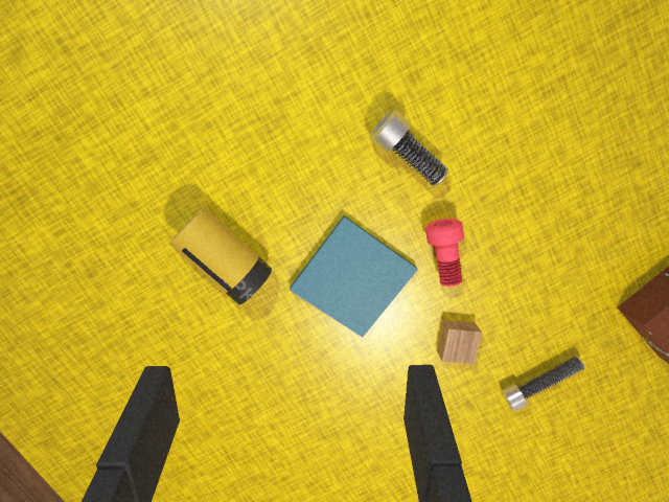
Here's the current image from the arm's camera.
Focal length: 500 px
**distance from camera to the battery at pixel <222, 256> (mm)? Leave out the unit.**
315

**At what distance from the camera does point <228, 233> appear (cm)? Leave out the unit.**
32.2

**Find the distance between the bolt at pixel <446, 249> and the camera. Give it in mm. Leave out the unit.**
333

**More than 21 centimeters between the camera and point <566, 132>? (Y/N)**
Y

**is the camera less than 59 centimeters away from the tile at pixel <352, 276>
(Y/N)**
Y

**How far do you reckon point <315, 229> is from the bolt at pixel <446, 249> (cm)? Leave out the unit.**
9.1

